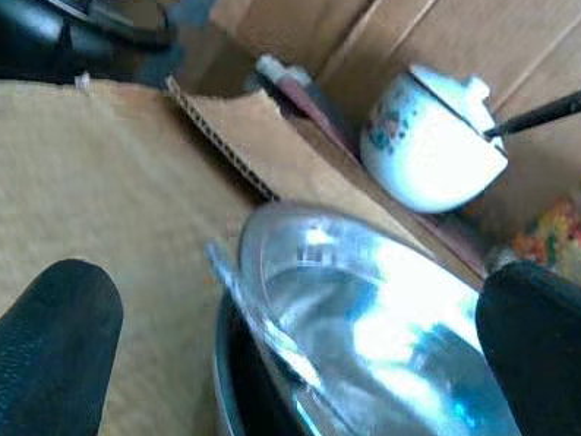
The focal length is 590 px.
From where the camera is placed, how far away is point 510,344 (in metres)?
0.093

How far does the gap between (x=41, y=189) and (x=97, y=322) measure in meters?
0.115

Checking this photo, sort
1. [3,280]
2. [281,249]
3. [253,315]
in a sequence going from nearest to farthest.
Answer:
[253,315]
[3,280]
[281,249]

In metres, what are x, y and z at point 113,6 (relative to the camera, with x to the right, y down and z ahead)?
(-0.112, -0.133, 0.372)

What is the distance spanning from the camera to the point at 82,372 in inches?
2.96

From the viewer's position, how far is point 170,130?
0.943 ft

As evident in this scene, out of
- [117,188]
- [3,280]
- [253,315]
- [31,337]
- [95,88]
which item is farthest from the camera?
[95,88]

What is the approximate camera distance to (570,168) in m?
0.533

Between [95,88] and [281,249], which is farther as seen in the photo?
[95,88]

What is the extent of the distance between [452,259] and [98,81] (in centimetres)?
29.6

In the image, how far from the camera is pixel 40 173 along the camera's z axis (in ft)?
0.620

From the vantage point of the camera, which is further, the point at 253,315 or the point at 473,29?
the point at 473,29

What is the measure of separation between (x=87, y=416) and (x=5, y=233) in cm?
9.7

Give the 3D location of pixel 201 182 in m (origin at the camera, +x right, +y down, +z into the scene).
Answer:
(-0.041, -0.016, 0.268)

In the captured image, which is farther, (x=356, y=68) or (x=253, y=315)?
(x=356, y=68)

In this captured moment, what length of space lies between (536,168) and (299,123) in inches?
8.80

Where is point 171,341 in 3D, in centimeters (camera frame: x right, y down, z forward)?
(-3.4, 3.6, 16.9)

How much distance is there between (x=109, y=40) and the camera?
1.165 feet

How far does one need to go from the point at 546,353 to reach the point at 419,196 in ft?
1.323

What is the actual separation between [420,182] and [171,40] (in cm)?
22.0

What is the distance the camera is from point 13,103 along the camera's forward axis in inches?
8.29

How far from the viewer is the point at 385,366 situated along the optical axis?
0.209m

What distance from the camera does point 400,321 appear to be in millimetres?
214
